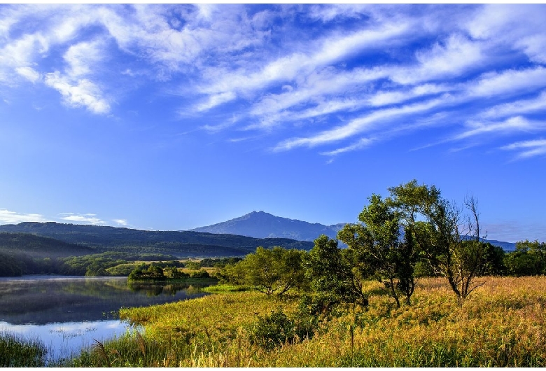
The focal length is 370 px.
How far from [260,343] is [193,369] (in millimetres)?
10518

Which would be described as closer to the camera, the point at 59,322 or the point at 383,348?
the point at 383,348

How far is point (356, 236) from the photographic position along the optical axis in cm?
2609

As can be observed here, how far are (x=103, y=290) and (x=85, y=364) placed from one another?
6255 cm

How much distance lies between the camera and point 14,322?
116ft

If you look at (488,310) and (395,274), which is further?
(395,274)

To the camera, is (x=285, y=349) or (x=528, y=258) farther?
(x=528, y=258)

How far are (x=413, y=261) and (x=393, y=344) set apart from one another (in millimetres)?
14869

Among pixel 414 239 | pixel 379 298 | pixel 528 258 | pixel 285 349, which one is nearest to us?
pixel 285 349

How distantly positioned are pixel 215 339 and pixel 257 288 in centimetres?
3251

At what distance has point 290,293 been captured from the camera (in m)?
52.1

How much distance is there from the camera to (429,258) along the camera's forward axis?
25.1 m

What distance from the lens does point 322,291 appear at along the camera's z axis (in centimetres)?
2719

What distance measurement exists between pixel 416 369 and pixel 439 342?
3.52m

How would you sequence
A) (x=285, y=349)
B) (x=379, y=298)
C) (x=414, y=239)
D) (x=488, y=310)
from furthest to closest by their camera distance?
(x=379, y=298) → (x=414, y=239) → (x=488, y=310) → (x=285, y=349)

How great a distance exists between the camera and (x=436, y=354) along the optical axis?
35.9 ft

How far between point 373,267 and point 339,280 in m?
3.09

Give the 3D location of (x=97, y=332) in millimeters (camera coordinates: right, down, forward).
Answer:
(-14248, 11972, 29859)

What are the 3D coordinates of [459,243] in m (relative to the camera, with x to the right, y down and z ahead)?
(12.10, 3.79, 23.84)

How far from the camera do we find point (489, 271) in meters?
49.8

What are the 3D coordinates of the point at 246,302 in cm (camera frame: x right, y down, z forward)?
(-332, 1435, 4525)

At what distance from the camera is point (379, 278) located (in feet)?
84.3

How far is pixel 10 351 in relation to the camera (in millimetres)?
21609
